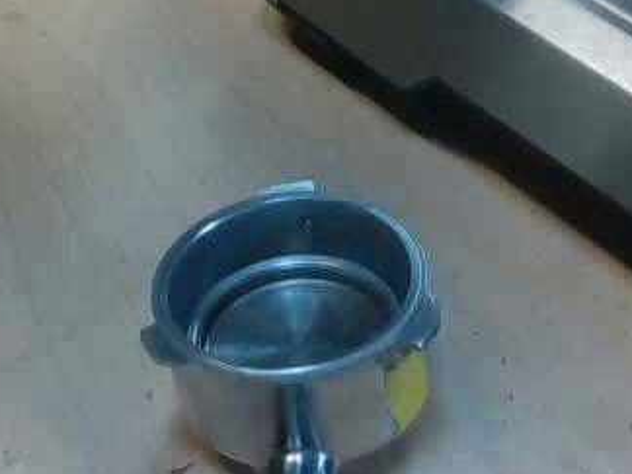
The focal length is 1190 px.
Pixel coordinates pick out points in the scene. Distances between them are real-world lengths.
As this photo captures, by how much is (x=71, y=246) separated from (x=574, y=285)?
5.21 inches

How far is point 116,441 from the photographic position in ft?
0.898

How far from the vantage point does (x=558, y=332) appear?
0.295 metres

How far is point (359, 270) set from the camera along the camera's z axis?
277 mm

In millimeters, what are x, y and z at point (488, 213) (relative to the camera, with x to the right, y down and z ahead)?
(46, -6, 324)

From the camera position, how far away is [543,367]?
11.29 inches

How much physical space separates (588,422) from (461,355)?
0.111ft

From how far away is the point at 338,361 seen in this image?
0.234 m

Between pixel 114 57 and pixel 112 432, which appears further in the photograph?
pixel 114 57

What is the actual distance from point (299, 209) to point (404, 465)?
0.207 ft

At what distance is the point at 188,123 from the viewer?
0.354 meters

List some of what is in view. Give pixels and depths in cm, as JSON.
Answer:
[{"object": "yellow tag", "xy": [408, 387], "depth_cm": 24.7}]

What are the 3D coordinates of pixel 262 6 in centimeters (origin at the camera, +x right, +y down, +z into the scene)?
(-1.8, -7.4, 39.4)

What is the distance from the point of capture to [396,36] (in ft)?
1.080

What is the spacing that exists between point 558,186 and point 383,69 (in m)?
0.058

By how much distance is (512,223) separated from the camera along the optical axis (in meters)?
0.322

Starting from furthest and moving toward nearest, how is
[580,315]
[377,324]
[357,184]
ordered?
[357,184] > [580,315] > [377,324]

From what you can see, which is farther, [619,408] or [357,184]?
[357,184]
